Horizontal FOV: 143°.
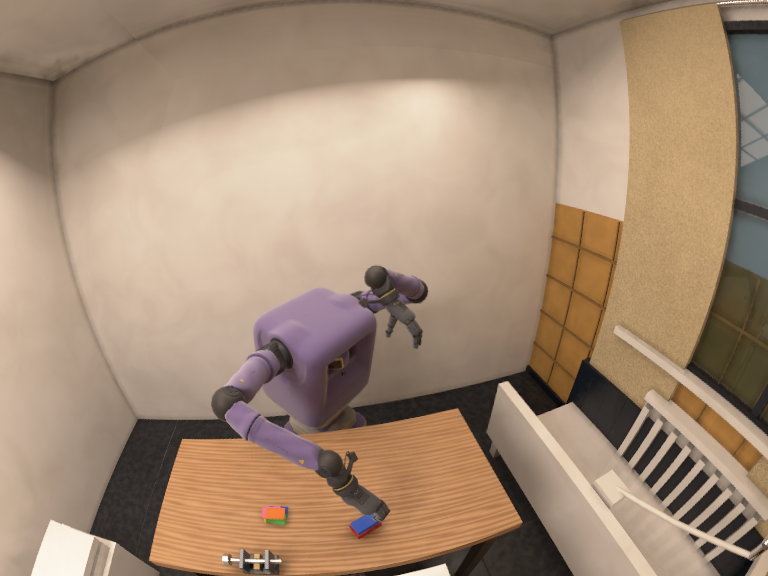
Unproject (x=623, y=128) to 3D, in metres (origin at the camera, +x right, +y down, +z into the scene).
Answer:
(1.319, -0.878, 1.169)

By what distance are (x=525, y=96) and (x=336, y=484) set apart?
218.9 centimetres

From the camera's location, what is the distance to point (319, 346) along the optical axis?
99.4cm

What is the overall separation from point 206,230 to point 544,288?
234.8 centimetres

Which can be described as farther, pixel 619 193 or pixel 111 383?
pixel 111 383

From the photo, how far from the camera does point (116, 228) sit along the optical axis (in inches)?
53.26

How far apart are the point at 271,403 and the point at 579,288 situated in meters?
2.307

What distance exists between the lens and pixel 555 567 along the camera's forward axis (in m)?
0.909

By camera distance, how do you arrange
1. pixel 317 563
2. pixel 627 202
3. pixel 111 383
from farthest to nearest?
pixel 111 383 > pixel 627 202 > pixel 317 563

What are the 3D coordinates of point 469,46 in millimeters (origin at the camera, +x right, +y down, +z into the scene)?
(510, -1440, 1389)

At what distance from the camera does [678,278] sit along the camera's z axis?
38.06 inches

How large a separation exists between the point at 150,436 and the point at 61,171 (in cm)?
203.4

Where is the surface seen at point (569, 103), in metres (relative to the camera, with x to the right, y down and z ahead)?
(1.220, -1.213, 1.510)

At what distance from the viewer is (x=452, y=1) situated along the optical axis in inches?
46.38

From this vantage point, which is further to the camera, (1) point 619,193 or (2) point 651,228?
(1) point 619,193

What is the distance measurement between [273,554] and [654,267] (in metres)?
1.902

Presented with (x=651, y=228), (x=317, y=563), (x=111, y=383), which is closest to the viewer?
(x=317, y=563)

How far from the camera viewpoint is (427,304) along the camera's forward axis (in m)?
1.980

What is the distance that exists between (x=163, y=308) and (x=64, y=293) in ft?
2.616

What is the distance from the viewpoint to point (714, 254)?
75.3cm

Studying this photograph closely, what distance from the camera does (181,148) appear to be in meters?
1.306

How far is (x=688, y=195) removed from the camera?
2.760 feet
